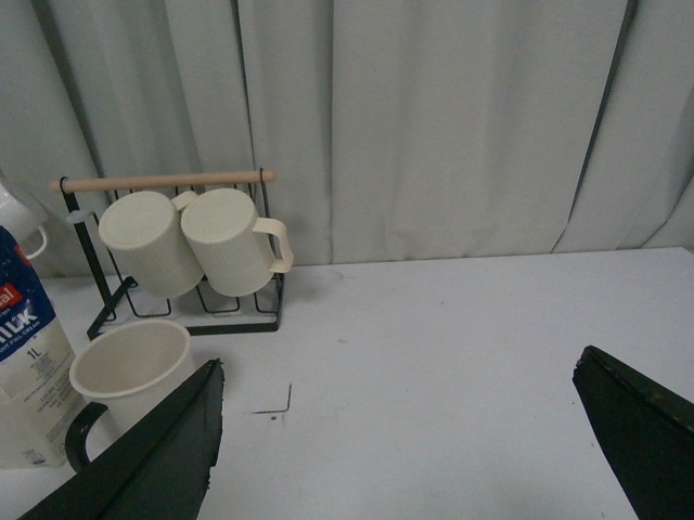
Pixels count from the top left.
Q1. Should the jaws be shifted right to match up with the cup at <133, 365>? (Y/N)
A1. N.

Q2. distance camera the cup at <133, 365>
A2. ~41.0 centimetres.

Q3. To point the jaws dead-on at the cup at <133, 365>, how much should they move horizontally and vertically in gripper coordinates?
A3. 21.3 centimetres left and 21.9 centimetres down.

